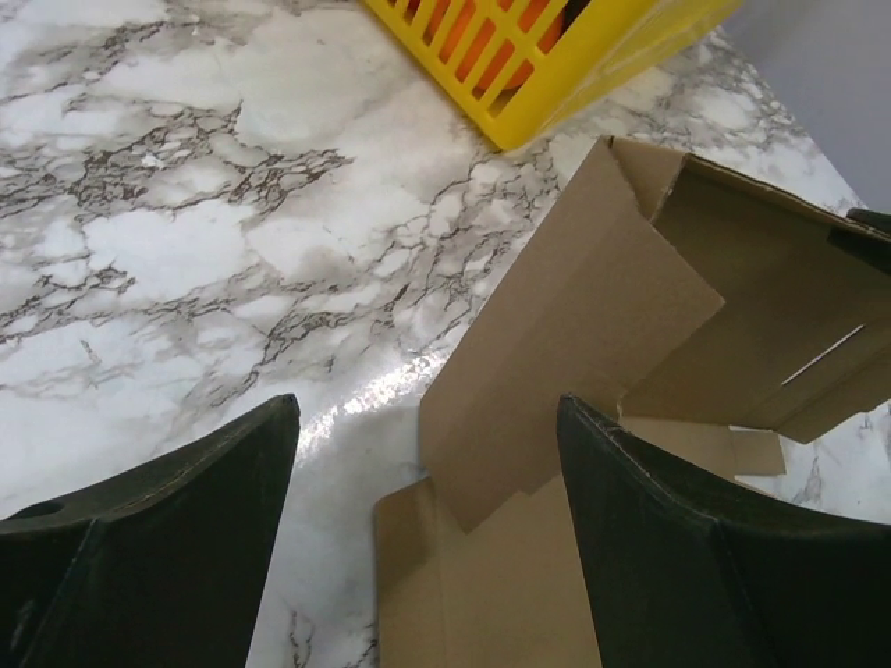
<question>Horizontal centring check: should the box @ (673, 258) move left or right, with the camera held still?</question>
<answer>left</answer>
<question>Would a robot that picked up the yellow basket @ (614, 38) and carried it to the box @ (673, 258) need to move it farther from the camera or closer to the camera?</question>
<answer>closer</answer>
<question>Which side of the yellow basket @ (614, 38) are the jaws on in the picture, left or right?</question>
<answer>left</answer>
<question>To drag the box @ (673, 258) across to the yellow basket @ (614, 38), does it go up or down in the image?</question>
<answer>up</answer>
